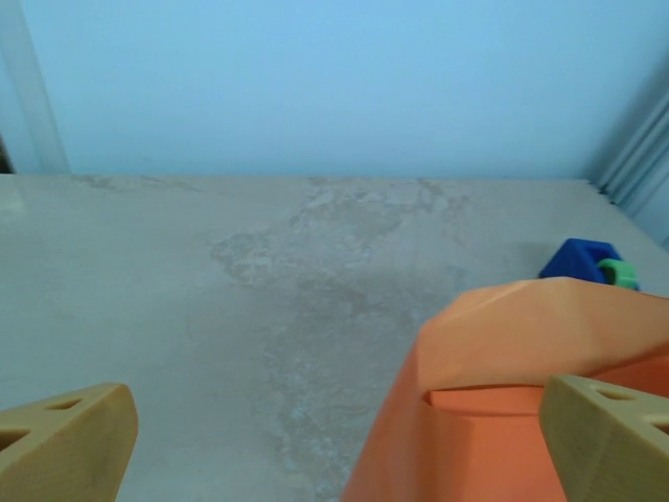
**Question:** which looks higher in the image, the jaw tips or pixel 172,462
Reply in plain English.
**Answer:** In the image, the jaw tips appear higher than pixel 172,462.

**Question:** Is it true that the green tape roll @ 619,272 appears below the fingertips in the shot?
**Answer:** No.

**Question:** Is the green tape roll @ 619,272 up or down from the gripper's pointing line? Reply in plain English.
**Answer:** For pointing at the green tape roll @ 619,272, the required vertical shift in the gripper's own frame is down.

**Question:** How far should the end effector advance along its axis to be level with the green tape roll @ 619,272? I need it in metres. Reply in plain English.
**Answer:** For the fingertips to be even with the green tape roll @ 619,272, the arm must advance 0.300 metres.

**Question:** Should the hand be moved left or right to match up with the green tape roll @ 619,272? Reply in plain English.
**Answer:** Aligning the TCP with the green tape roll @ 619,272 requires a shift to the right.

